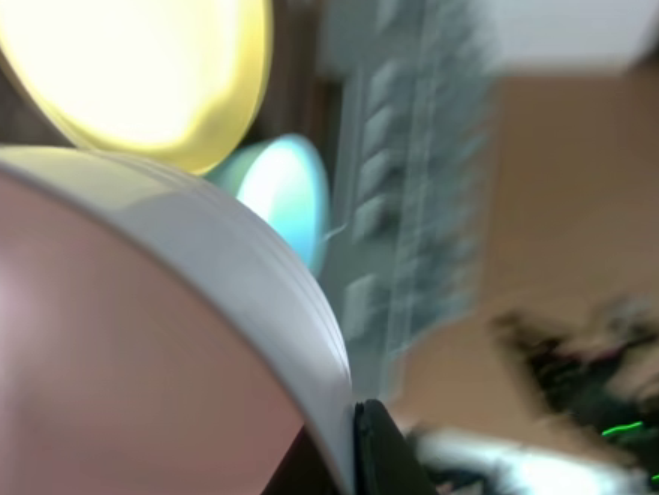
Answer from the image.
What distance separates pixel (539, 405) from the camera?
421 mm

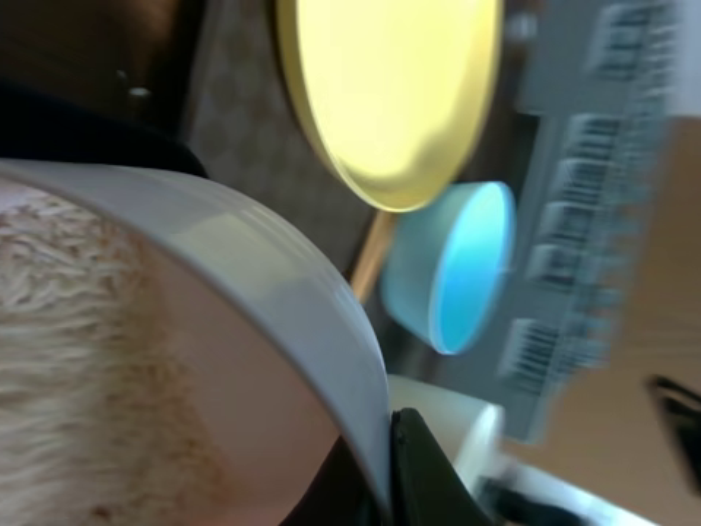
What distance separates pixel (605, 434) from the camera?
975 mm

